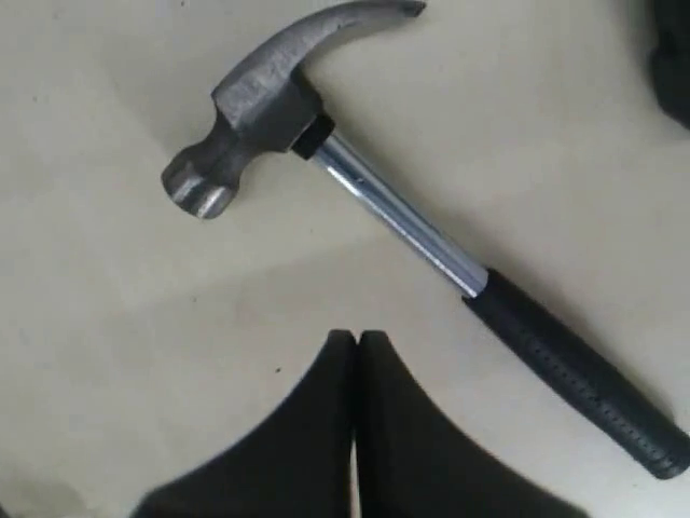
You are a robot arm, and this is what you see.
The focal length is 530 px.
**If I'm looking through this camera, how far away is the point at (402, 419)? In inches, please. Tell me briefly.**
Relative to the camera, the point at (402, 419) sits at a depth of 3.1 inches.

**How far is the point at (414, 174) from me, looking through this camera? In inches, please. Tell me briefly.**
The point at (414, 174) is at a depth of 7.5 inches.

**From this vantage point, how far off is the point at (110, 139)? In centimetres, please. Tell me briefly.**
The camera is separated from the point at (110, 139) by 18.4 centimetres.

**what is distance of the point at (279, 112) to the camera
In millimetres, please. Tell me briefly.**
The point at (279, 112) has a depth from the camera of 166 millimetres.

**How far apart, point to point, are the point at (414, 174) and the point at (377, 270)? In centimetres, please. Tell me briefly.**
Straight-line distance, the point at (414, 174) to the point at (377, 270): 3.9 centimetres.

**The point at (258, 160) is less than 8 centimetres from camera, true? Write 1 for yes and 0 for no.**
0

